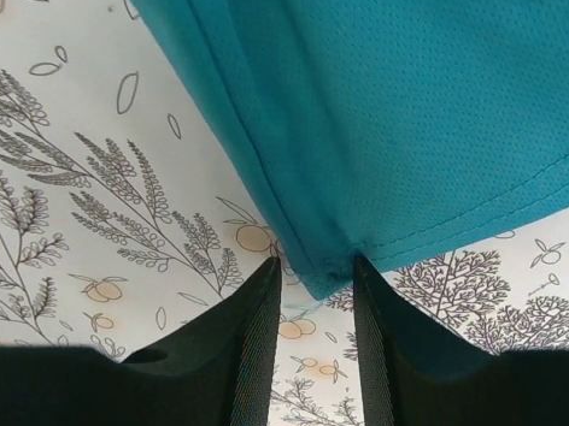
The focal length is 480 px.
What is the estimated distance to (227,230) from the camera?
146mm

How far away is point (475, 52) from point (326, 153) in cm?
4.3

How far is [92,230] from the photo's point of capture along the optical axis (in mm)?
152

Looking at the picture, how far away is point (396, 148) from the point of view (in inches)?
4.66

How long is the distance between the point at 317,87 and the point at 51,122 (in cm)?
7.0

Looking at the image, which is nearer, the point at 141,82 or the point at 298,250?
the point at 141,82

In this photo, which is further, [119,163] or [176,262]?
[176,262]

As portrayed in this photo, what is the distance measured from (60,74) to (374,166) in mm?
80

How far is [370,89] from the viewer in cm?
10.9

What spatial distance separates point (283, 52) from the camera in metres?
0.107

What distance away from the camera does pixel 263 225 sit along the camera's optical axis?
14.3 cm

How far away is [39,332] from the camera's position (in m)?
0.192

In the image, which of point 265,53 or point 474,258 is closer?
point 265,53

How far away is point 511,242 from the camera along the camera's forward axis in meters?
0.138

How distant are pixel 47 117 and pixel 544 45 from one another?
0.121 meters

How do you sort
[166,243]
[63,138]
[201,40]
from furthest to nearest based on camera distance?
1. [166,243]
2. [63,138]
3. [201,40]

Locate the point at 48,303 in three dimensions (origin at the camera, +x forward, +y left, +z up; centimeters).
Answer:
(17.9, 8.6, -3.3)

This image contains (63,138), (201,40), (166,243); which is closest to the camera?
(201,40)

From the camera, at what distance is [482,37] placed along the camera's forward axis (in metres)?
0.099

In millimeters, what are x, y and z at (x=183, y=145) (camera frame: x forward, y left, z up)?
(127, 26, 18)

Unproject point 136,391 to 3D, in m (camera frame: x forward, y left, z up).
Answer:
(0.044, 0.013, -0.016)

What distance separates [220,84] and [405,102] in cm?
4.4

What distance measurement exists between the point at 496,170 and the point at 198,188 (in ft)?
0.266
